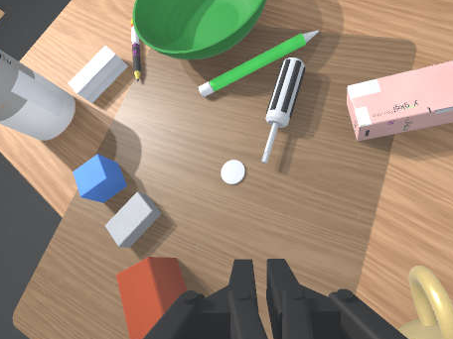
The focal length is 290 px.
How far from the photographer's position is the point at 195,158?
31.8 cm

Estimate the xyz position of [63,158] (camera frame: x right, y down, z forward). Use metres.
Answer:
(-0.205, -0.014, 0.384)

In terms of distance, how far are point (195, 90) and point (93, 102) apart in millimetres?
152

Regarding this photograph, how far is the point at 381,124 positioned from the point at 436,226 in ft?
0.298

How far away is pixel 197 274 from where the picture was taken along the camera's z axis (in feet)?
0.924

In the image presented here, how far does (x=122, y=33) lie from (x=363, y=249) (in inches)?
16.39

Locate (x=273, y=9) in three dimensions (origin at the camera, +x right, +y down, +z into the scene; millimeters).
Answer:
(58, -196, 342)

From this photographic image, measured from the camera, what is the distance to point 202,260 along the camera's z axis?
0.929ft

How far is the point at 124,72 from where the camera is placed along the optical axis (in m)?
0.395

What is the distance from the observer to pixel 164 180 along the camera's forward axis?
324 mm

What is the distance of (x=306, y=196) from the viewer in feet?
0.874

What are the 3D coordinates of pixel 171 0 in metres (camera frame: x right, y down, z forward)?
(-0.072, -0.223, 0.375)

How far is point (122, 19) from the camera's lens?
17.01 inches

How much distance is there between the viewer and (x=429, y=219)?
229 mm

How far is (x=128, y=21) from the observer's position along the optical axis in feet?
1.395
